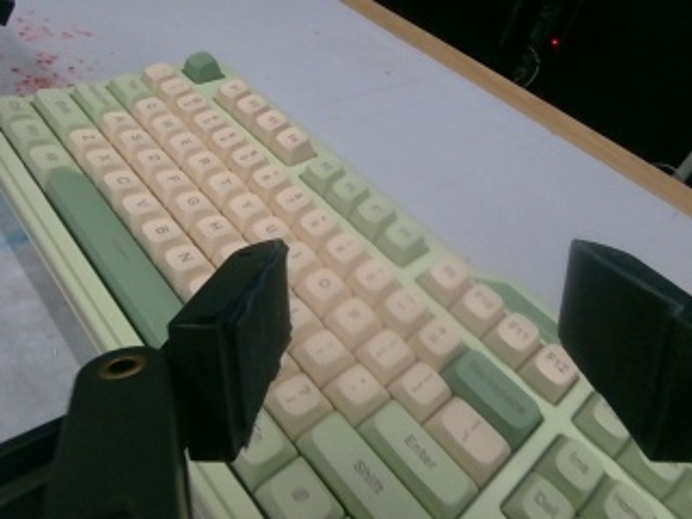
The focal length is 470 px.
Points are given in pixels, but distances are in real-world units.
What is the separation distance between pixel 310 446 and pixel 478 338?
0.080 m

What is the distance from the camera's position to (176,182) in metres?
0.225

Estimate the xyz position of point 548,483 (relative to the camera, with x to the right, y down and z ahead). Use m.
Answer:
(0.066, 0.074, 0.148)

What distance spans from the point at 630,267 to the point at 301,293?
5.28 inches

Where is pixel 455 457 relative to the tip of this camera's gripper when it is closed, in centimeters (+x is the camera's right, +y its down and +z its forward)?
(1.8, 6.0, 4.4)

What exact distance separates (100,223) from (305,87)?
224 mm

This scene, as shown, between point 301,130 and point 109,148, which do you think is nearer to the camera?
point 109,148

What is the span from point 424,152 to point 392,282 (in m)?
0.172

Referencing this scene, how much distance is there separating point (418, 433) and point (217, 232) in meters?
0.117

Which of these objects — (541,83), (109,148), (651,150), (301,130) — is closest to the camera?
(109,148)

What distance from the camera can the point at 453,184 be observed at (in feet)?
1.044

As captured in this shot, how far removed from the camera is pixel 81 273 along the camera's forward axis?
0.193 m

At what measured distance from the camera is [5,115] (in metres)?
0.243

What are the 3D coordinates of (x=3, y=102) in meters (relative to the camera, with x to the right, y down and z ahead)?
(-0.170, -0.078, 0.249)

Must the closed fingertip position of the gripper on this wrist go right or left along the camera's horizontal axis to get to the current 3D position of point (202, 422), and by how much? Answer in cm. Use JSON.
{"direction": "left", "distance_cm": 4.0}

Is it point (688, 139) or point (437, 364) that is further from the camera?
point (688, 139)

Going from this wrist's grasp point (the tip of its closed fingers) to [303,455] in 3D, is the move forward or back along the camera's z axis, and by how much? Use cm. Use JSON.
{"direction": "forward", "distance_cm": 4.2}

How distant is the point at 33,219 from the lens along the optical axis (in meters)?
0.211

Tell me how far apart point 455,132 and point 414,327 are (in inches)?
9.10

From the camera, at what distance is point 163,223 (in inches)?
8.13

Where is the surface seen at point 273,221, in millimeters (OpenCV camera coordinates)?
(-32, -17, 215)

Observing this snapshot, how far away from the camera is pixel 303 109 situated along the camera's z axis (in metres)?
0.354

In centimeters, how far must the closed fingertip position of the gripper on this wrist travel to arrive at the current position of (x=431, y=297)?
9.2

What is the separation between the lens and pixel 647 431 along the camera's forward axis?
7.1cm

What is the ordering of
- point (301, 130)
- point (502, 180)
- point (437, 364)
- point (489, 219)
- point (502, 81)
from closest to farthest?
point (437, 364), point (301, 130), point (489, 219), point (502, 180), point (502, 81)

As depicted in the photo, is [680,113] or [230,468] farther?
[680,113]

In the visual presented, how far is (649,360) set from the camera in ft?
0.229
